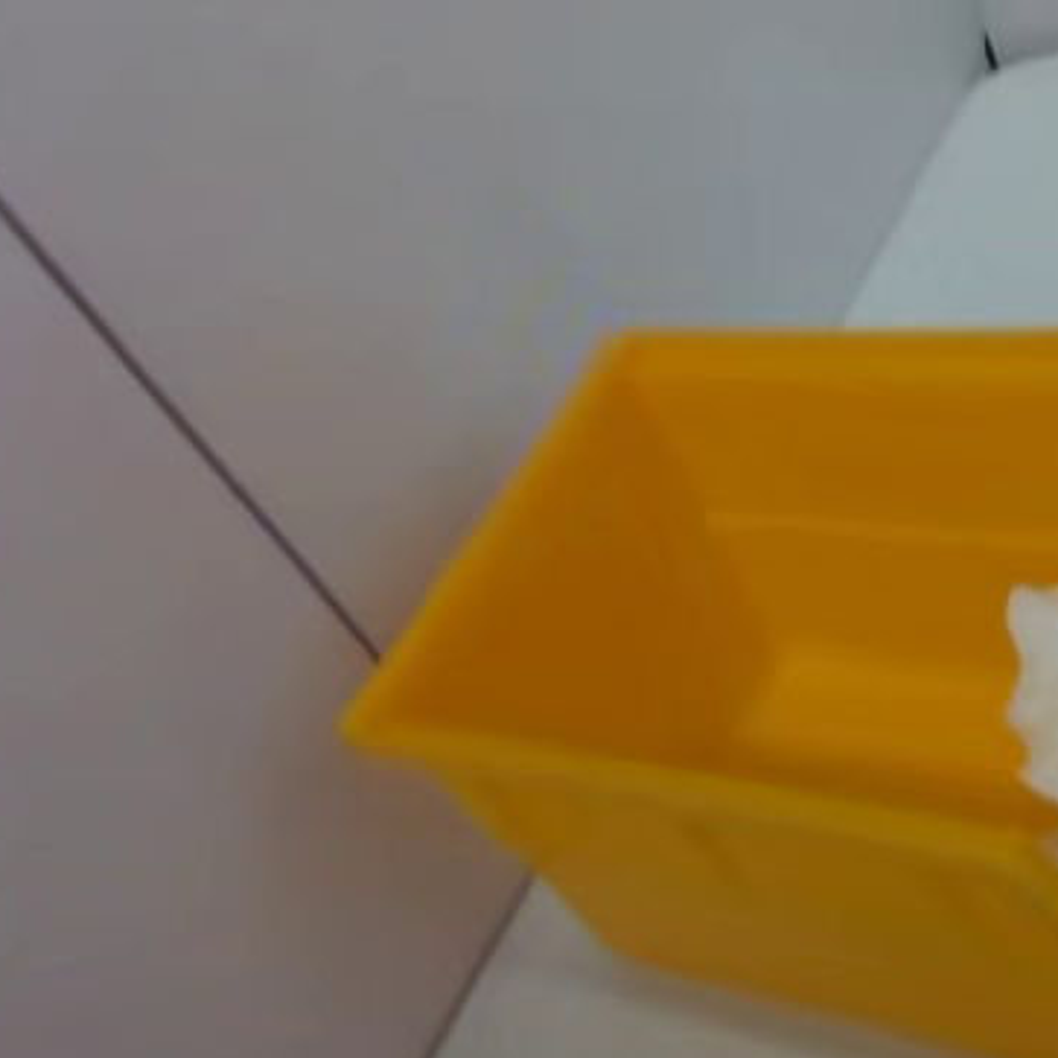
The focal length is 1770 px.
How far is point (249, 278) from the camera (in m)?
0.437
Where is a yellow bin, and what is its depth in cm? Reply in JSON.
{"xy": [712, 668], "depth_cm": 51.7}
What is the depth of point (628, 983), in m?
0.493
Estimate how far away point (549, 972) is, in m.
0.509
